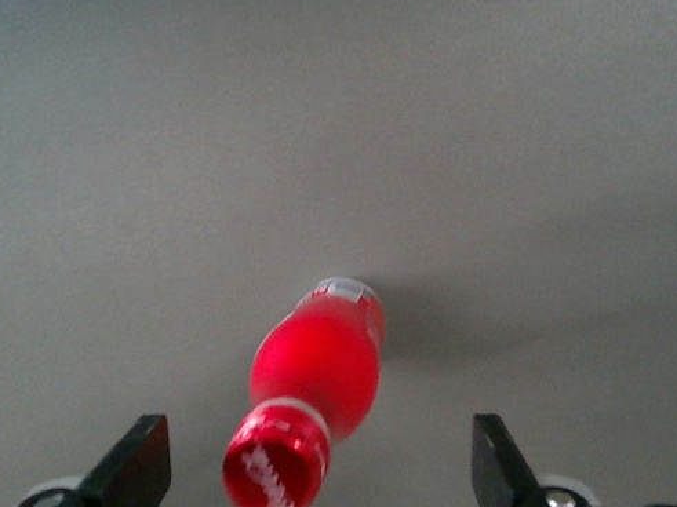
Query: Does the point at (657, 482) fall at a range of less than 63 centimetres from the camera?
Options: Yes | No
Result: Yes
Query: how far the point at (600, 285) from the point at (355, 452)
Options: 17.7 centimetres | 54.1 centimetres | 10.1 centimetres | 30.9 centimetres
Result: 17.7 centimetres
Query: Depth of the point at (95, 276) from the viewer?
Options: 71.0 centimetres | 6.9 centimetres | 15.0 centimetres | 32.7 centimetres
Result: 32.7 centimetres
